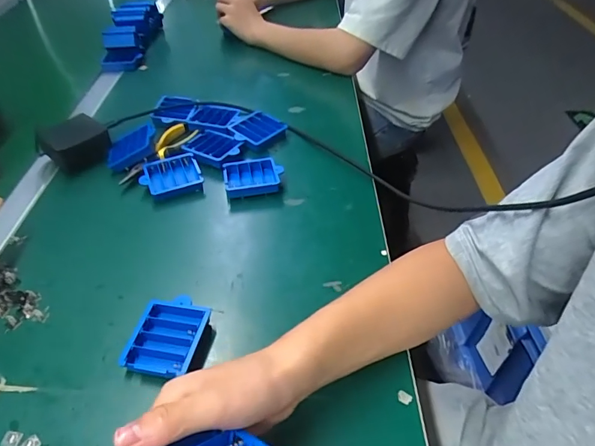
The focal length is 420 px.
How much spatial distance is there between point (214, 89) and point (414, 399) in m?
0.716

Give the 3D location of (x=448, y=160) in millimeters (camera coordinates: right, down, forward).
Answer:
(642, -265, 1823)

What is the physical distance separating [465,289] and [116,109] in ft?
2.707

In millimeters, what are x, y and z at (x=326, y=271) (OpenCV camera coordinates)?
(31, 52, 454)

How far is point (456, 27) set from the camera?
0.844 meters

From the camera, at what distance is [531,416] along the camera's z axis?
13.30 inches

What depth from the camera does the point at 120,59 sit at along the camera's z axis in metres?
0.836

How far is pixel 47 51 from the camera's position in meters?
1.973

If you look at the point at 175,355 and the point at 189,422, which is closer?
the point at 189,422

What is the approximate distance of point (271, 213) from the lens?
521 mm

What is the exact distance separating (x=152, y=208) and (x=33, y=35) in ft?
6.662

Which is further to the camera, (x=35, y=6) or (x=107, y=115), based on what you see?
(x=35, y=6)

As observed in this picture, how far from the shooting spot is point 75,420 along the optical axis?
1.116 ft

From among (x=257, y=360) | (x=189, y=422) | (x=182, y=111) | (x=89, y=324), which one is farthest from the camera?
(x=182, y=111)

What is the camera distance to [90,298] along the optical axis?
0.431 metres

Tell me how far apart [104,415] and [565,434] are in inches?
14.40

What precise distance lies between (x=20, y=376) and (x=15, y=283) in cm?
11.9

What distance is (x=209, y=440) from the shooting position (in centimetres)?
24.6

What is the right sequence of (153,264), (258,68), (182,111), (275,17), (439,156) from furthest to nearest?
(439,156)
(275,17)
(258,68)
(182,111)
(153,264)

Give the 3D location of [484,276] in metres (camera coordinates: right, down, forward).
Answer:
(0.161, 0.046, 0.370)

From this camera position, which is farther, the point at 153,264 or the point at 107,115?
the point at 107,115

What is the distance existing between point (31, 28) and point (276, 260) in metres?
2.160

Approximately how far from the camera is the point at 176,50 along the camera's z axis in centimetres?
90.8
